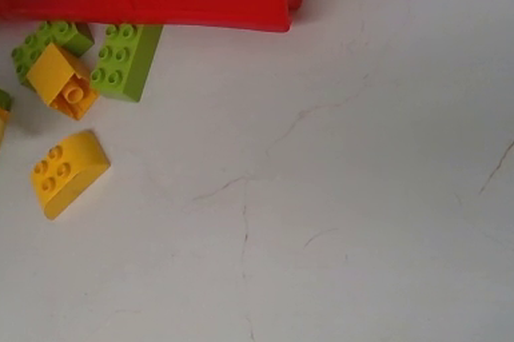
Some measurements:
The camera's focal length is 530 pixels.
Question: Please work out how wide the yellow lego seen at (76, 162) is.
Answer: 3.6 centimetres

Question: Where along the depth axis is the yellow lego seen at (76, 162), counting from the camera?
Answer: 35.7 centimetres

Question: Whats the length of the yellow lego seen at (76, 162)
Answer: 5.9 centimetres

